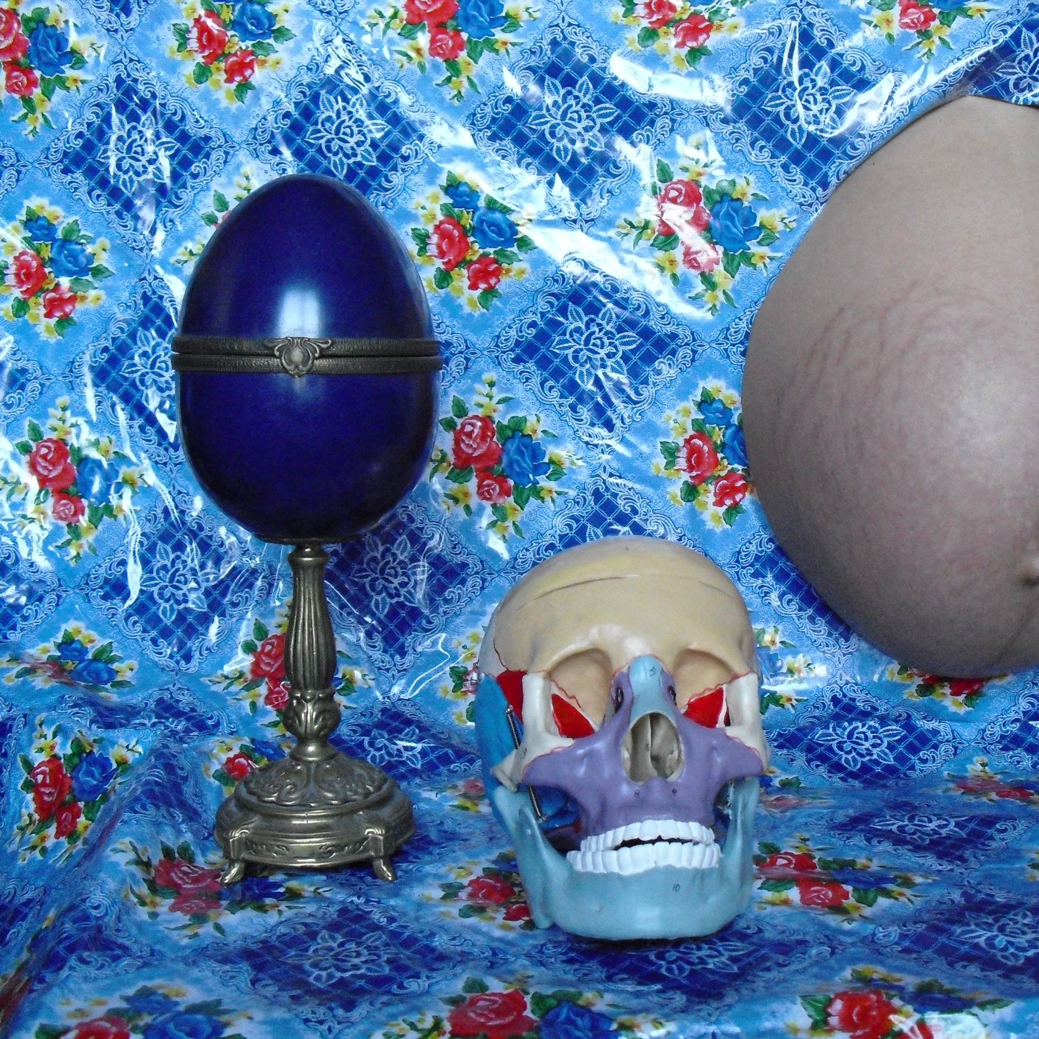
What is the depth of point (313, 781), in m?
0.668
